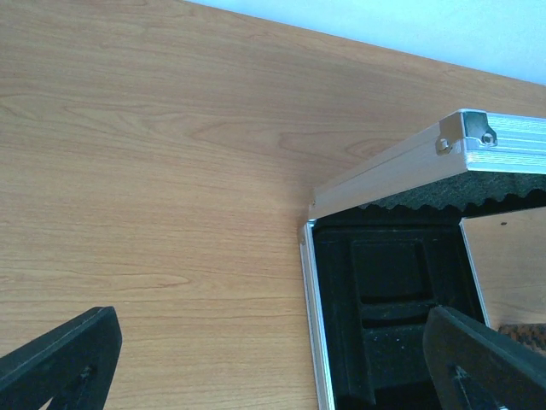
Compute the depth of the point at 162,57 in camera coordinates. No need to be exact.

41 cm.

Tell me the distance from the viewpoint to the point at 386,260. No need to be exact.

39 cm.

Can you tell how far the point at 148,17 is from the camera? No need to be exact.

43 cm.

Quick one: depth of the point at 114,151? No need to be exact.

36 cm.

So how far is the point at 103,282 from the point at 114,151? No need to be exact.

14 cm.

Find the depth of the point at 189,209. No need to be exact.

36 cm.

Which is farther from the spot the photo was taken from, the point at 255,153 or the point at 103,282?

The point at 255,153.

